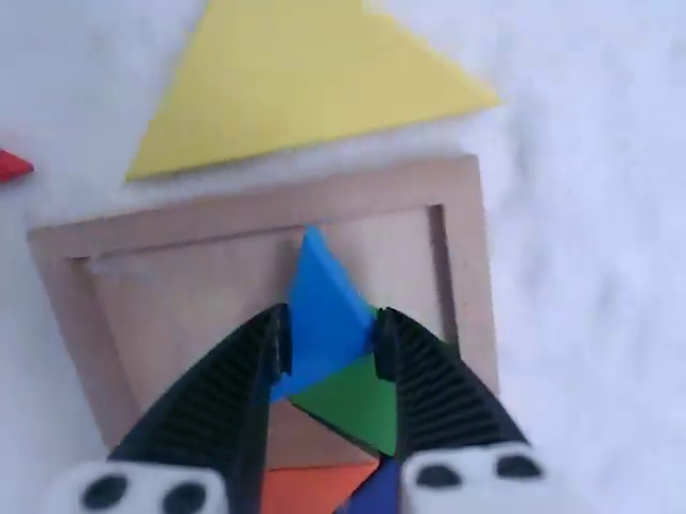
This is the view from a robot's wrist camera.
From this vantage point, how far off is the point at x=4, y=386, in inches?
Around 6.2in.

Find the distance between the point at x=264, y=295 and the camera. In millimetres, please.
138mm from the camera.

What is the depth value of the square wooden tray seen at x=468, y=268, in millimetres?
Somewhere near 124mm.

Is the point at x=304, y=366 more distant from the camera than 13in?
No.

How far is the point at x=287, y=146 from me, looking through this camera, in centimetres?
That's 11.8cm.

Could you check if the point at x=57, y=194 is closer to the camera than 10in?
Yes.

